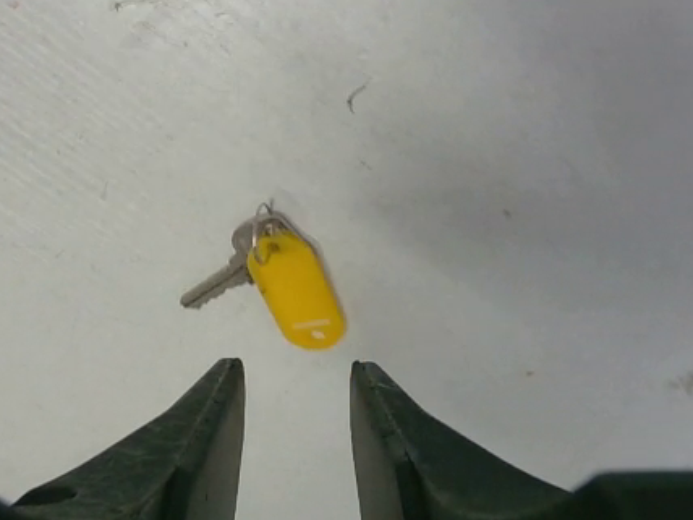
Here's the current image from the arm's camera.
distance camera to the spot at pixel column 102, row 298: 22.1 cm
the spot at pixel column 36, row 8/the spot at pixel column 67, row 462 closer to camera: the spot at pixel column 36, row 8
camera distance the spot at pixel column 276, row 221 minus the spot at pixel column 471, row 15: 3.9 cm
